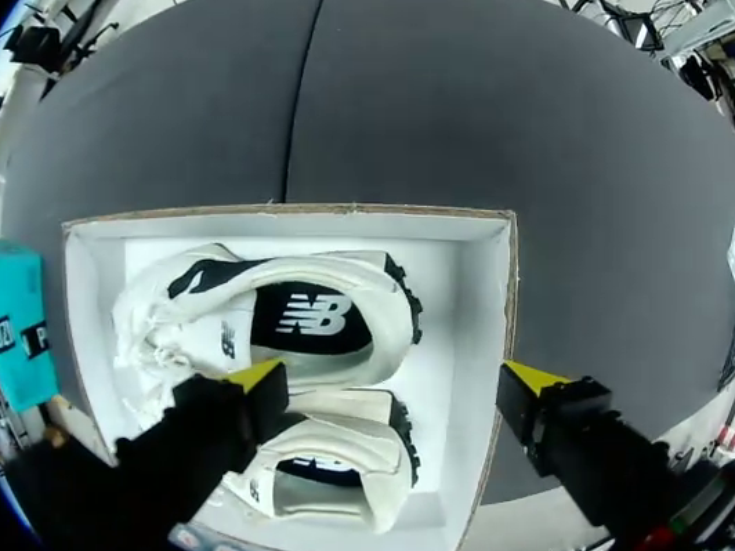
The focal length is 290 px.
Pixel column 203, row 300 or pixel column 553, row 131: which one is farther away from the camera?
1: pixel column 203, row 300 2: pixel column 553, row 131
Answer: 2
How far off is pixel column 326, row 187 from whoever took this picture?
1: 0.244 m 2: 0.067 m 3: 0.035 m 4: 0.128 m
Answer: 1
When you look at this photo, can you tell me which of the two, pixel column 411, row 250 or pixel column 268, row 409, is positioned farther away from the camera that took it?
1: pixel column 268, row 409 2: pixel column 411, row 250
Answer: 2
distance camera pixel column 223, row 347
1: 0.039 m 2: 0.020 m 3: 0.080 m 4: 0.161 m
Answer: 4
